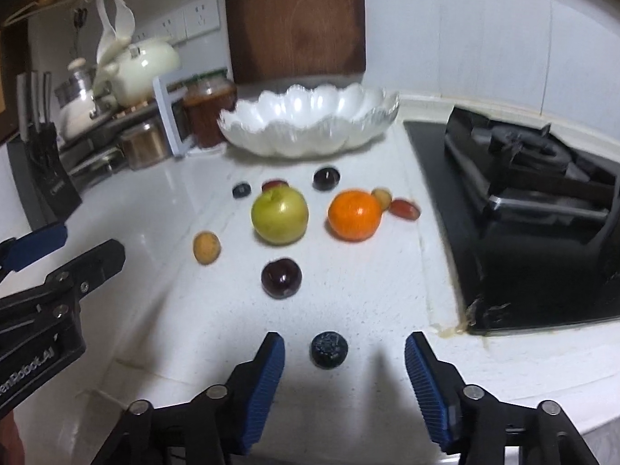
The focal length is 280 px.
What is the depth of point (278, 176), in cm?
33.8
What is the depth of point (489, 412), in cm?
6.3
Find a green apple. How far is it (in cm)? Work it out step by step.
Pixel: (279, 216)
Endpoints: (264, 242), (296, 188)
Apparent span = √((296 − 264)² + (242 − 188)²) = 63 px
Physical span ≈ 5.1 cm
Distance = focal length × physical span ÷ apparent span = 280 × 5.1 ÷ 63 = 22.7 cm
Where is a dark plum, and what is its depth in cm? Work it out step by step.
Pixel: (280, 278)
Endpoints: (262, 286), (301, 271)
Apparent span = √((301 − 262)² + (286 − 271)²) = 42 px
Physical span ≈ 2.9 cm
Distance = focal length × physical span ÷ apparent span = 280 × 2.9 ÷ 42 = 19.3 cm
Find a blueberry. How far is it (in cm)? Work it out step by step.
Pixel: (328, 348)
Endpoints: (309, 350), (347, 350)
Apparent span = 347 − 309 = 38 px
Physical span ≈ 2.2 cm
Distance = focal length × physical span ÷ apparent span = 280 × 2.2 ÷ 38 = 16.2 cm
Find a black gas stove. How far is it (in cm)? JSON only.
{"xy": [545, 204], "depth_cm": 24.9}
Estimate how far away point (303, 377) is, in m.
0.154
